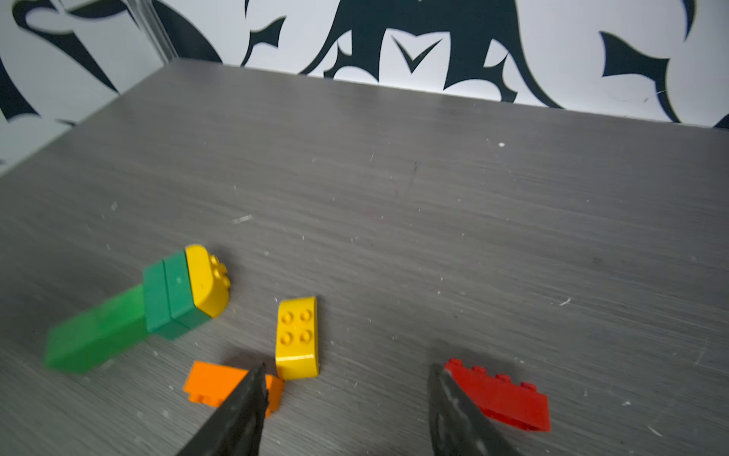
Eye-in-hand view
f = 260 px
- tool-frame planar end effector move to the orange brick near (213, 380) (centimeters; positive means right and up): (-9.8, -8.1)
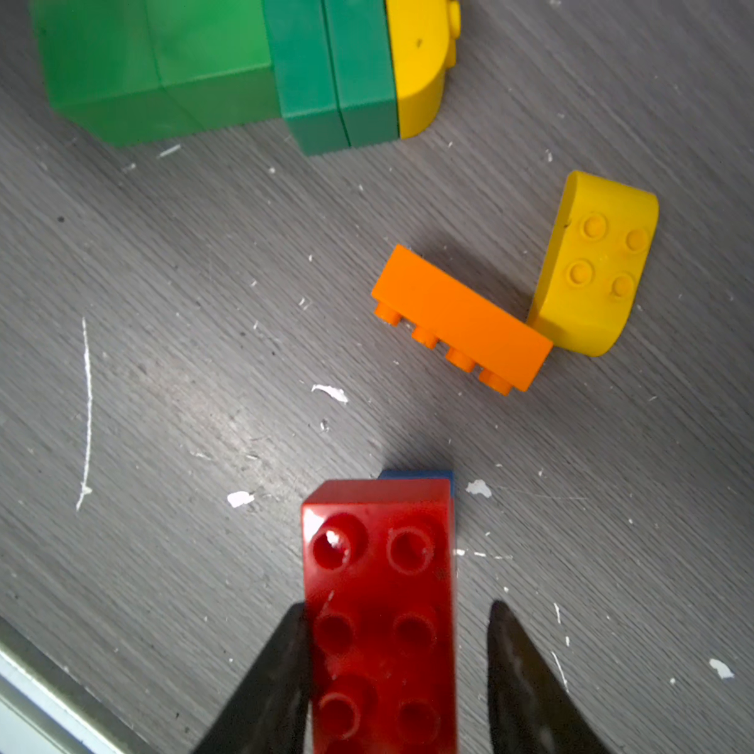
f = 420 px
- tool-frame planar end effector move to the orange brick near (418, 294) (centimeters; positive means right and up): (0.2, 4.8)
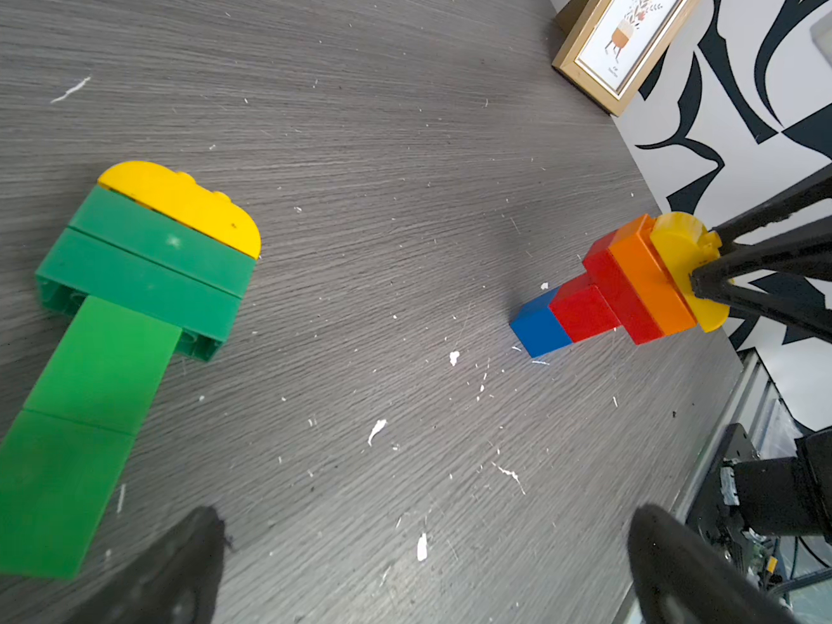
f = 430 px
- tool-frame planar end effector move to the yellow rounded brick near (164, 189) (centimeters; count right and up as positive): (-10.4, 4.5)
